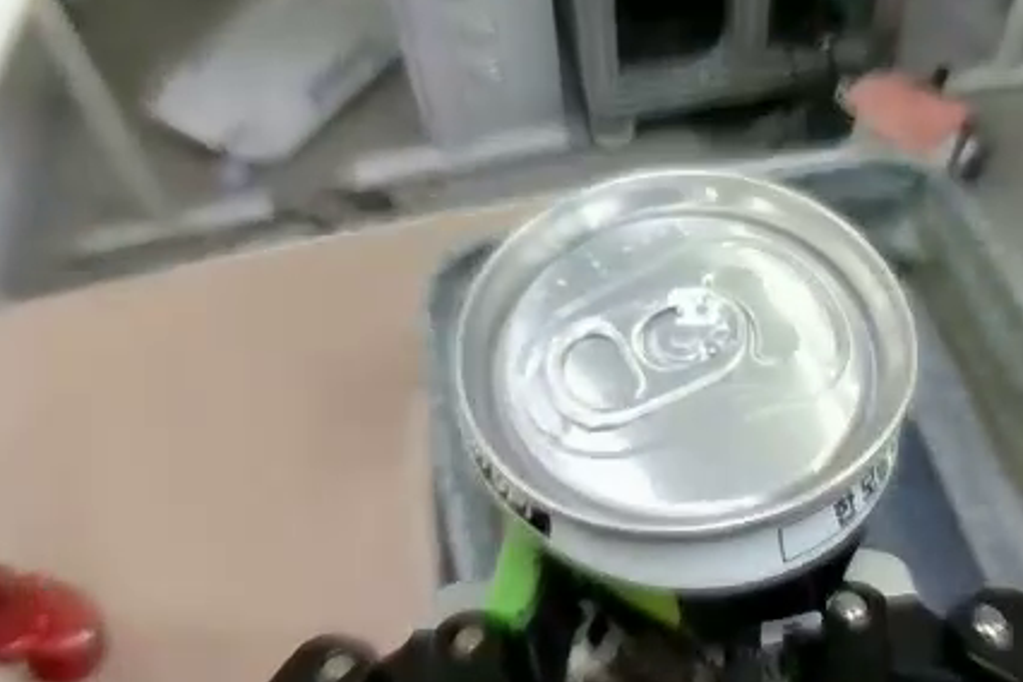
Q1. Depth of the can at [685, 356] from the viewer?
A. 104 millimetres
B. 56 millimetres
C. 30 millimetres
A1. A

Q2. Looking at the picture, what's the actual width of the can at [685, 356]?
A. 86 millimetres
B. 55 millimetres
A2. B

